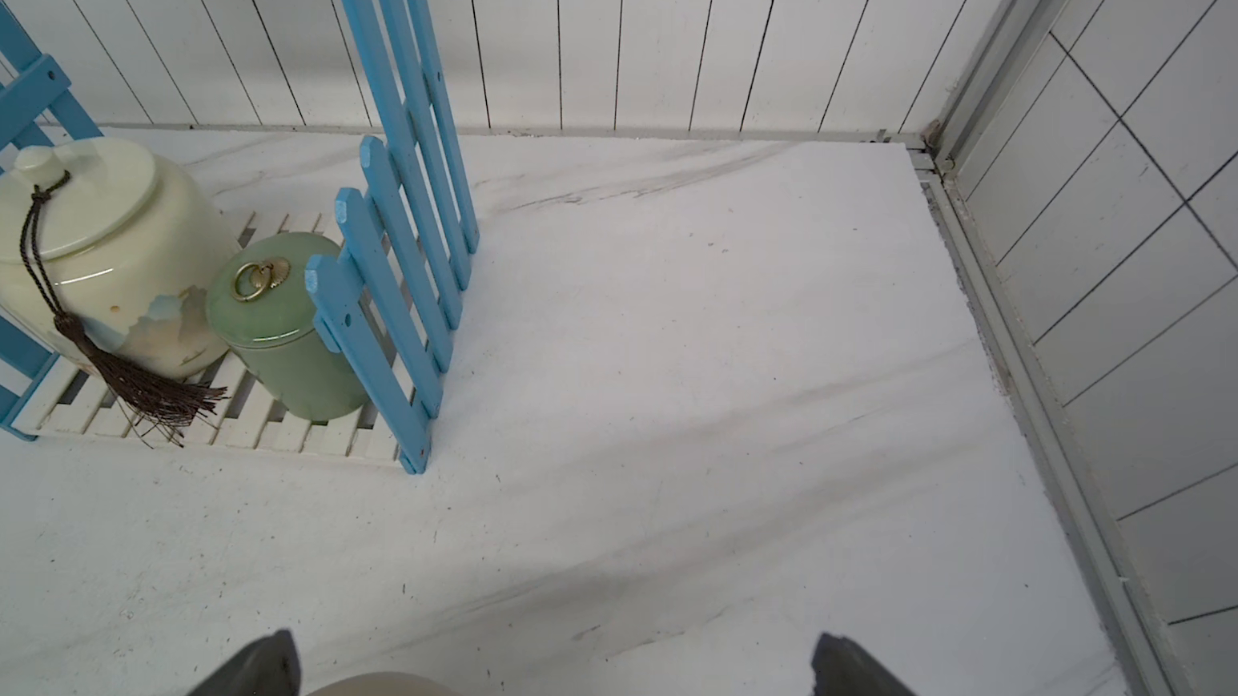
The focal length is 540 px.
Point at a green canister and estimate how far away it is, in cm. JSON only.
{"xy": [261, 309], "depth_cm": 29.0}
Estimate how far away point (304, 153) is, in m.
0.56
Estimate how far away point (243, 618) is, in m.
0.31
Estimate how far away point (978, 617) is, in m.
0.29
